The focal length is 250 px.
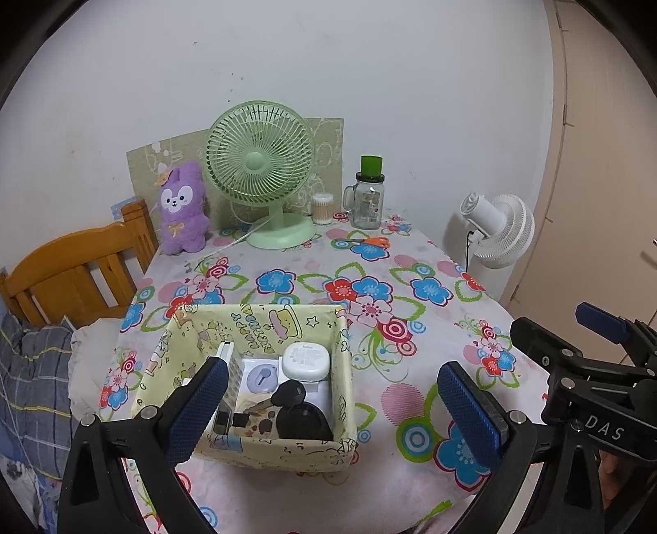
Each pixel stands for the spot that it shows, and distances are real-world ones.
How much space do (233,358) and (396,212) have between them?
70.0 cm

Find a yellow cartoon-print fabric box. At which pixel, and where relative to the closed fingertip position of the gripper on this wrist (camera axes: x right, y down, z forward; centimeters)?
[263, 325], offset (-7.5, 0.8, 14.2)

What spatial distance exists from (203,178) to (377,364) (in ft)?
1.961

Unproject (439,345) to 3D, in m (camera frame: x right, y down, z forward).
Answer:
(0.160, 0.086, 0.342)

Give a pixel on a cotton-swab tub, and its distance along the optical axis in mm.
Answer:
(322,208), 634 mm

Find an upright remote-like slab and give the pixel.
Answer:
[233, 376]

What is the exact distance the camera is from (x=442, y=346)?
0.339m

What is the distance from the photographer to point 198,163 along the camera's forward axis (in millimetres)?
524

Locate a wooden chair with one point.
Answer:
(78, 271)

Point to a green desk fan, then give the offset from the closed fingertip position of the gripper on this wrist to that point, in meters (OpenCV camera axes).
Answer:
(263, 173), offset (-0.121, -0.239, 0.279)

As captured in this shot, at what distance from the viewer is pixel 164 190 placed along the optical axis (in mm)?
486

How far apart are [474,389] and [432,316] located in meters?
0.329

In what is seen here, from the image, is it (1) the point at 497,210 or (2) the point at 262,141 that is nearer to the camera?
(2) the point at 262,141

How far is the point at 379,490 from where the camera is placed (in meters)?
0.190

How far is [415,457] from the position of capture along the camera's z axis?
8.51 inches

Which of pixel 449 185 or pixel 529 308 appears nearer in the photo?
pixel 449 185

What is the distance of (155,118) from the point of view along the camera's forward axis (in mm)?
408

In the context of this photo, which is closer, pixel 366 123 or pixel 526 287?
pixel 366 123

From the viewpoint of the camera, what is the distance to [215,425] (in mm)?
204

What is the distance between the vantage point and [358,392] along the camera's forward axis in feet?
0.938

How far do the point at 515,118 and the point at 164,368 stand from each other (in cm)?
128.1

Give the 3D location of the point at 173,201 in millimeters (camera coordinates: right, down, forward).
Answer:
(-373, -204, 489)

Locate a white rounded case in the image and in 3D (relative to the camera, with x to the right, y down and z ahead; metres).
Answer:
(307, 362), at (-0.025, 0.079, 0.259)
